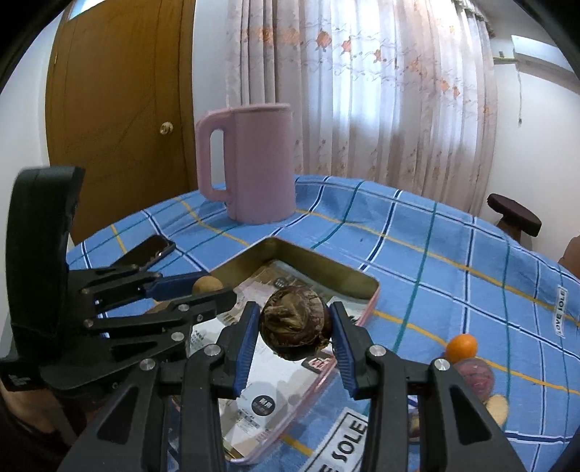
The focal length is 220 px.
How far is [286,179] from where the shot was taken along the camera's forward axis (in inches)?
15.27

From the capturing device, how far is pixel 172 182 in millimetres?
917

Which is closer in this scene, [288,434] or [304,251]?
[288,434]

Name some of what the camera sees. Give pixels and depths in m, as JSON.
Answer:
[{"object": "dark wrinkled brown fruit", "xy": [294, 325], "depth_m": 0.101}]

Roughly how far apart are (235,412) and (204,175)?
33.8 cm

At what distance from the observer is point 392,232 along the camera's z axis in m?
0.349

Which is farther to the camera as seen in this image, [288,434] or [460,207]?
[460,207]

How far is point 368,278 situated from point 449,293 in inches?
5.59

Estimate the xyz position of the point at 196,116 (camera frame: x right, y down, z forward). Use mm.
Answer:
(-439, -610, 819)

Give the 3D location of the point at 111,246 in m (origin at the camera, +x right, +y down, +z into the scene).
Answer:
(-0.329, -0.006, 0.306)

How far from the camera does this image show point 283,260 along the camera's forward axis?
285 mm

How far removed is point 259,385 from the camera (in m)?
0.160

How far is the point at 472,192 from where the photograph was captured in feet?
5.102

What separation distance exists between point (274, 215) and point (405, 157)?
1152mm

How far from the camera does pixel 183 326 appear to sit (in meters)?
0.110

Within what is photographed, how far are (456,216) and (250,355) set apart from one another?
392 mm

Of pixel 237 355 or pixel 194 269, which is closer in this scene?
pixel 237 355

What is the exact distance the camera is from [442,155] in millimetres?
1259
